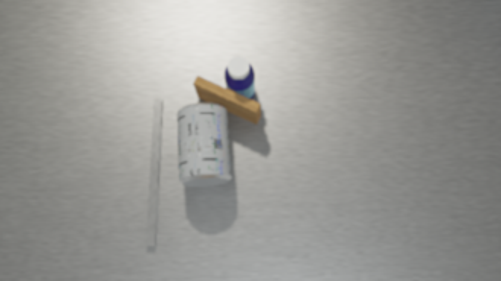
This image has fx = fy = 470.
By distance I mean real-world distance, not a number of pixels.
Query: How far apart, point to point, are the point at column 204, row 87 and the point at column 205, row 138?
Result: 8 cm
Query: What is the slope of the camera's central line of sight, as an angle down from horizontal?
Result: 75°
